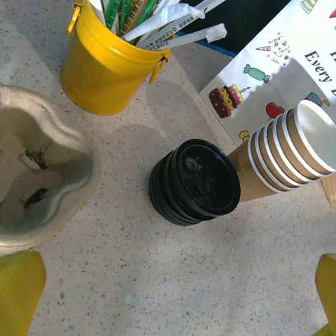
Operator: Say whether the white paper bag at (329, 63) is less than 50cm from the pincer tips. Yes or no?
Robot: Yes
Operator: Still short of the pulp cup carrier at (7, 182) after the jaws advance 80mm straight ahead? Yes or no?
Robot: Yes
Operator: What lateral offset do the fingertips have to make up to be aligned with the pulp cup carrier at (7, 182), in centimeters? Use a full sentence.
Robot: The TCP must translate sideways to align with the pulp cup carrier at (7, 182), by 13.4cm to the left.
